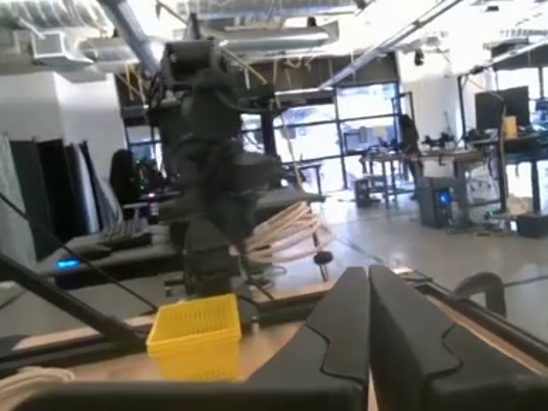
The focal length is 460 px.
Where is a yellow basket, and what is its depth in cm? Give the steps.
Position in the image: (194, 338)
Edge pixels: (147, 342), (239, 336)
Span in the image = √((239 − 147)² + (342 − 336)²) = 92 px
Actual span ≈ 11.1 cm
Distance from the camera = focal length × actual span / span in the image = 460 × 11.1 / 92 = 55.5 cm
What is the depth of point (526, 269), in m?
3.603
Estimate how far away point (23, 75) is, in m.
4.749
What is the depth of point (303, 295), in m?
0.843
